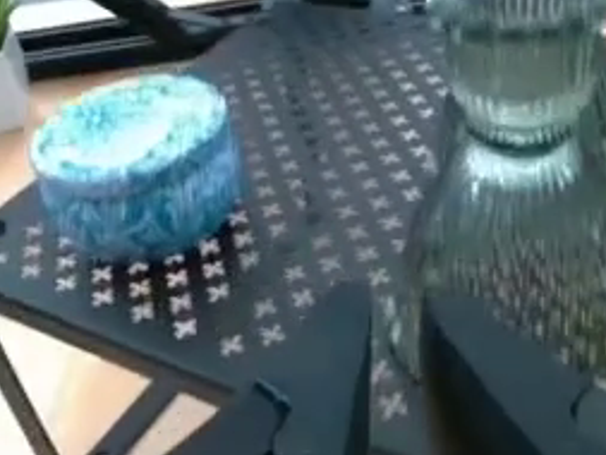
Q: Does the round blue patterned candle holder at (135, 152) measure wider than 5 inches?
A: nope
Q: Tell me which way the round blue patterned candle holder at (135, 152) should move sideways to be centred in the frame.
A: right
